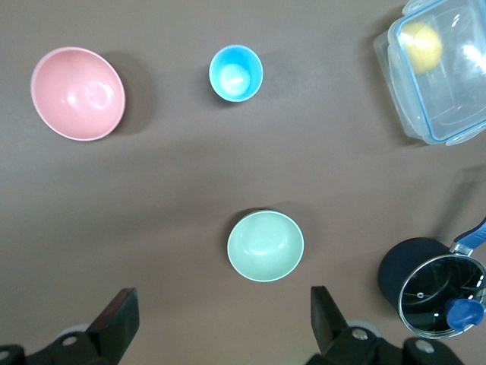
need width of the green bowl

133 mm

